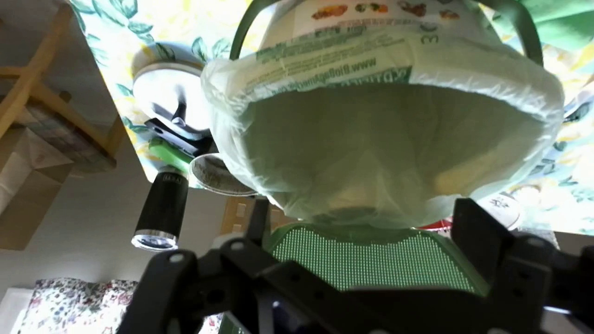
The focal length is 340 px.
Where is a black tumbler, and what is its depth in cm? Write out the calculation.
Position in the image: (155, 237)
Edge pixels: (144, 204), (183, 217)
Size in the image = sqrt((183 - 144)^2 + (217 - 204)^2) = 41 px
True size ≈ 8.1 cm
Distance from the camera = focal length * true size / size in the image = 340 * 8.1 / 41 = 67.2 cm
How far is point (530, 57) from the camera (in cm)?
30.2
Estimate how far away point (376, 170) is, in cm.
35.8
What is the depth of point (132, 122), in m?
0.62
